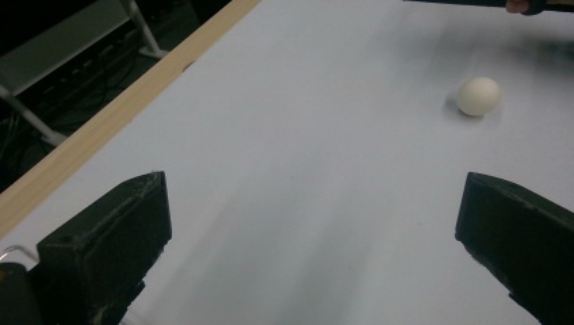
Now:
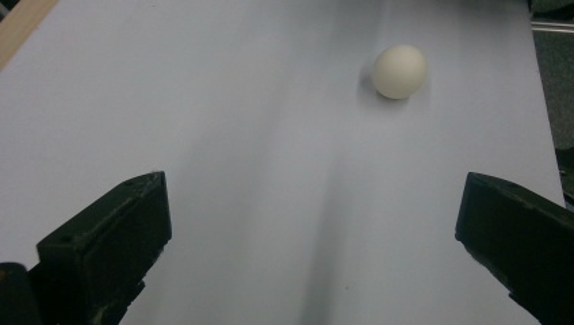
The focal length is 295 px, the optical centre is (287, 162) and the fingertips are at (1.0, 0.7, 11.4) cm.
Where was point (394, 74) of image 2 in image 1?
[473, 96]
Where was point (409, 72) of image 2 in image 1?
[486, 96]
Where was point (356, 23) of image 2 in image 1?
[448, 64]
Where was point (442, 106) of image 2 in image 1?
[509, 126]
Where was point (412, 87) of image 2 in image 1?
[487, 107]
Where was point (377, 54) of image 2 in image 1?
[461, 83]
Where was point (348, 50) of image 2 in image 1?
[439, 81]
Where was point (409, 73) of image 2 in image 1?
[485, 97]
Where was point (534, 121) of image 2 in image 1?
out of view
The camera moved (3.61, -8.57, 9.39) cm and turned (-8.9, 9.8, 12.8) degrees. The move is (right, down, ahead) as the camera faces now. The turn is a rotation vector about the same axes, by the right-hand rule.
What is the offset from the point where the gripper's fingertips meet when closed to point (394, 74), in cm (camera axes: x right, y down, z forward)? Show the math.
In image 1: (473, 96)
Lens distortion: small
Without the rotation = (473, 96) rotated by (8.9, -9.8, -12.8) degrees = (394, 20)
Parallax in y = 20 - 74 = -54 px
Pixels from centre = 20 - 162 = -142 px
Depth = (focal length · move down - pixels from centre · move ahead) / parallax = (295 · (-8.57) - (-142) · 9.39) / (-54) = (-2528.15 - (-1333.38)) / (-54) = -1194.77 / (-54) = 22.1 cm
Right of the camera = (x - centre x) · depth / focal length = (394 - 287) · 22.1 / 295 = 8.0 cm
Down from the camera = (y - centre y) · depth / focal length = (74 - 162) · 22.1 / 295 = -6.6 cm
From the fingertips = (right, down, depth) - fingertips = (8.0, -6.6, 22.1) - (1.0, 0.7, 11.4) = (7.0, -7.3, 10.7) cm
If I closed now, would that point be between the fingertips? no
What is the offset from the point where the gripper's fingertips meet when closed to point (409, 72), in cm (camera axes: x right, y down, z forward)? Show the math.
In image 1: (486, 96)
Lens distortion: small
Without the rotation = (486, 96) rotated by (8.9, -9.8, -12.8) degrees = (406, 18)
Parallax in y = 18 - 72 = -54 px
Pixels from centre = 18 - 162 = -144 px
Depth = (focal length · move down - pixels from centre · move ahead) / parallax = (295 · (-8.57) - (-144) · 9.39) / (-54) = (-2528.15 - (-1352.16)) / (-54) = -1175.99 / (-54) = 21.8 cm
Right of the camera = (x - centre x) · depth / focal length = (409 - 287) · 21.8 / 295 = 9.0 cm
Down from the camera = (y - centre y) · depth / focal length = (72 - 162) · 21.8 / 295 = -6.7 cm
From the fingertips = (right, down, depth) - fingertips = (9.0, -6.7, 21.8) - (1.0, 0.7, 11.4) = (8.0, -7.4, 10.4) cm
If I closed now, would that point be between the fingertips? no
